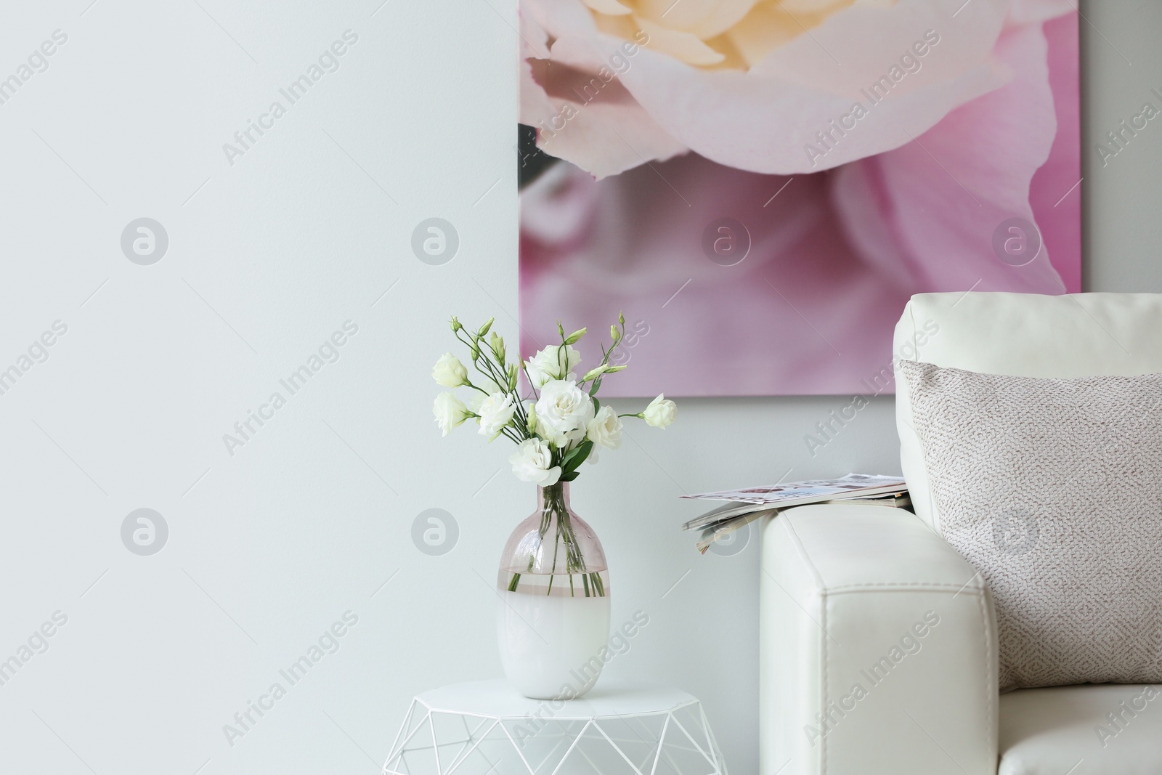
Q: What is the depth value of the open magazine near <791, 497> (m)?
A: Around 1.56 meters.
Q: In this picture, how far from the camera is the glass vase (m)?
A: Around 1.47 meters.
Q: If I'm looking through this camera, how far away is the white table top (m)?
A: Around 1.44 meters.
